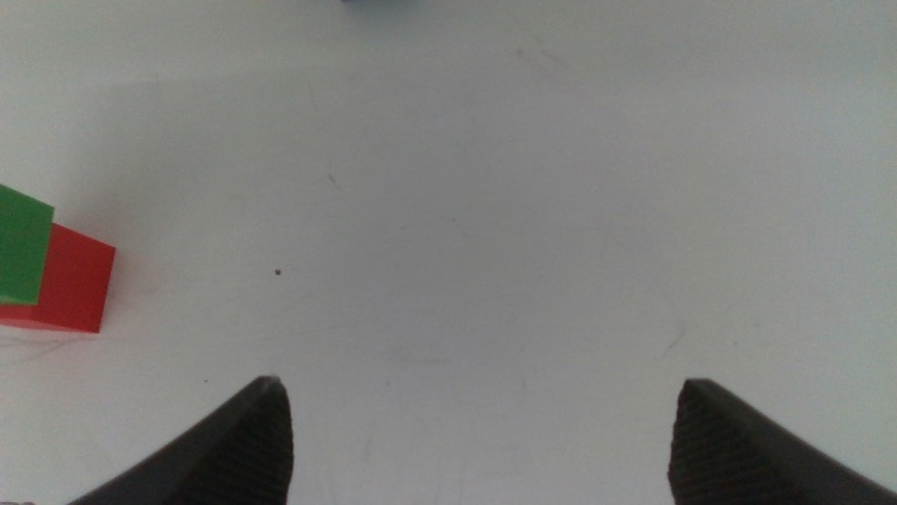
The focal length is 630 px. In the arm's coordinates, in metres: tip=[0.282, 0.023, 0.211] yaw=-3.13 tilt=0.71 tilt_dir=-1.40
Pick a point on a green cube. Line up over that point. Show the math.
Green cube: pixel (25, 215)
Where the gripper would land: (516, 464)
Offset right in the image ≈ -0.217 m
Offset up in the image ≈ 0.106 m
Image right, in the arm's axes = (cos(yaw), sin(yaw)) = (cos(-3.13), sin(-3.13)) = (-1.000, -0.012)
Image up, in the arm's axes = (-sin(yaw), cos(yaw)) = (0.012, -1.000)
Move = offset right × image right + offset up × image up = -0.217 × (-1.000, -0.012) + 0.106 × (0.012, -1.000) = (0.218, -0.103) m
Goal = tip + move = (0.282, 0.023) + (0.218, -0.103) = (0.500, -0.080) m
Distance to move = √(0.218² + (-0.103)²) = 0.241 m
Lined up already (within 0.02 m)? 0.241 ≥ 0.02, so no
